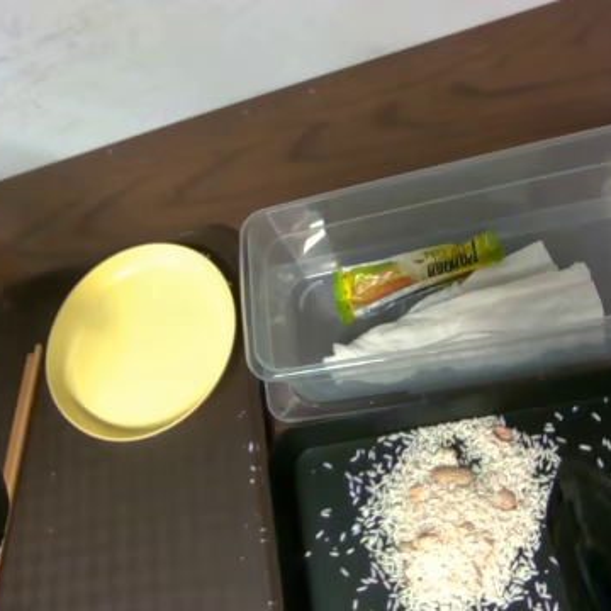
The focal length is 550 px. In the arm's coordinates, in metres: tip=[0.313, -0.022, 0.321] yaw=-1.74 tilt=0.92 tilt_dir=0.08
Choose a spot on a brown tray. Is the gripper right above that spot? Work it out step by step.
Brown tray: pixel (141, 535)
Spot straight below the gripper: (416, 556)
Error right in the picture ≈ -0.209 m
Error up in the picture ≈ 0.014 m
Picture right, in the arm's axes = (cos(yaw), sin(yaw)) = (cos(-1.74), sin(-1.74)) = (-0.168, -0.986)
Picture up, in the arm's axes = (-sin(yaw), cos(yaw)) = (0.986, -0.168)
Move = error right × picture right + error up × picture up = -0.209 × (-0.168, -0.986) + 0.014 × (0.986, -0.168) = (0.049, 0.204) m
New position = tip + move = (0.313, -0.022) + (0.049, 0.204) = (0.362, 0.182) m
Distance to move = √(0.049² + 0.204²) = 0.210 m
Lined up (within 0.02 m)? 0.210 ≥ 0.02, so no
